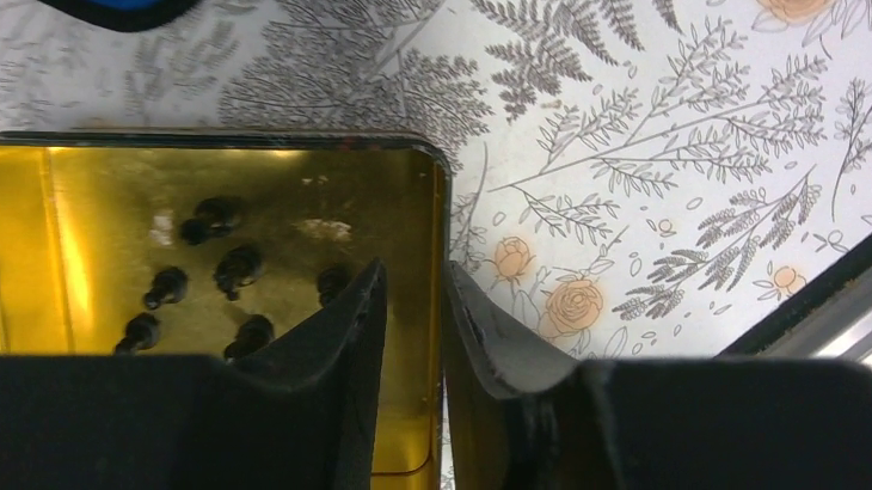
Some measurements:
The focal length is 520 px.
Operator: From the wrist camera view, is the small black pawn seen at 167,292 on the gripper's left side? Write 1 for yes and 0 for no.
Robot: 1
Operator: What's the spacing between the jaw tips and the gold tin seen at 75,200? Use a full sentence.
Robot: From the fingertips, the distance to the gold tin seen at 75,200 comes to 166mm.
Operator: How deep is the small black pawn seen at 167,292 relative to the fingertips, in the gripper's pointing direction? Use a full sentence.
Robot: Moving straight along its axis, the tool tip reaches the level of the small black pawn seen at 167,292 after 36mm.
